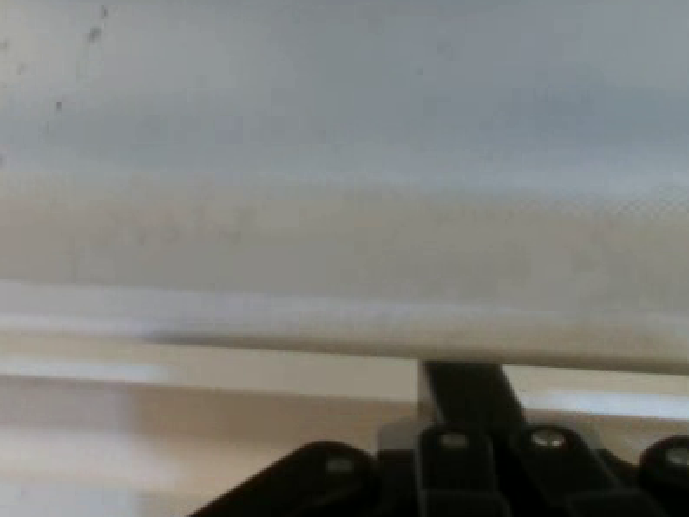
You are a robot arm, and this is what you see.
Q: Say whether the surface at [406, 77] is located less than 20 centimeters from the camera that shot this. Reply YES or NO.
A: NO
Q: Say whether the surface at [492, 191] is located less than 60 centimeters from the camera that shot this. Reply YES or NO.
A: YES
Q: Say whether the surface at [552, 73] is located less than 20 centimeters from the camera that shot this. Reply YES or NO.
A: NO
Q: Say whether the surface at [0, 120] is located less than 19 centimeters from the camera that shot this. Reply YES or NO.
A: NO
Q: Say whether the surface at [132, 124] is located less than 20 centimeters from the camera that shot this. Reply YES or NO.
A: NO
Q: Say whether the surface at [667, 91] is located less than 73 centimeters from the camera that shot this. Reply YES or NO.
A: YES
